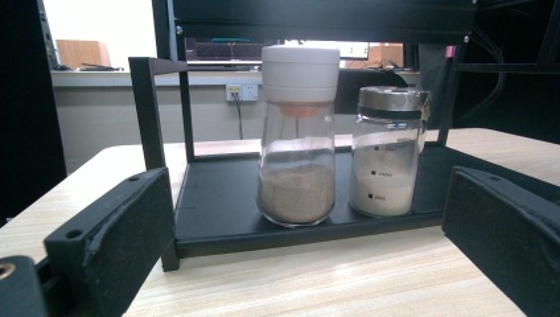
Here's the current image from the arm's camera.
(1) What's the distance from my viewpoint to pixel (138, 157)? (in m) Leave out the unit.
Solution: 0.494
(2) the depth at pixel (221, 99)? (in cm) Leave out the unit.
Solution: 161.1
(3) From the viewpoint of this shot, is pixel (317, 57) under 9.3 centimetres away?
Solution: no
